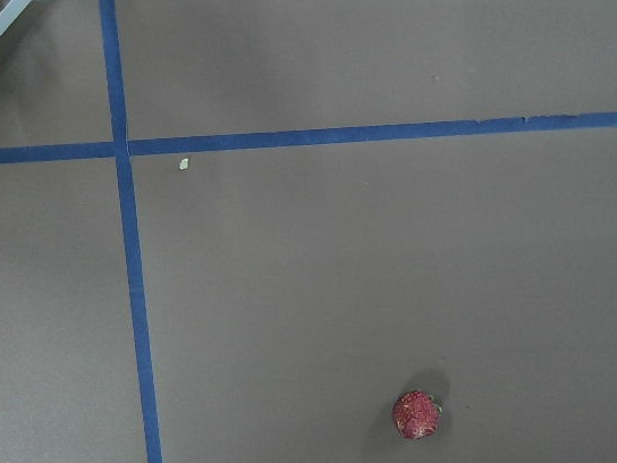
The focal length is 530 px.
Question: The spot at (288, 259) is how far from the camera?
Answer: 35.3 cm

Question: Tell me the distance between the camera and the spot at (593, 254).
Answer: 37.0 cm

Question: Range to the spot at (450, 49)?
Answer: 34.6 cm

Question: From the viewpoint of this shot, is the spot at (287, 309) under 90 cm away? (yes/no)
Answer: yes

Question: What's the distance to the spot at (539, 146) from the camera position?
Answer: 35.8 cm

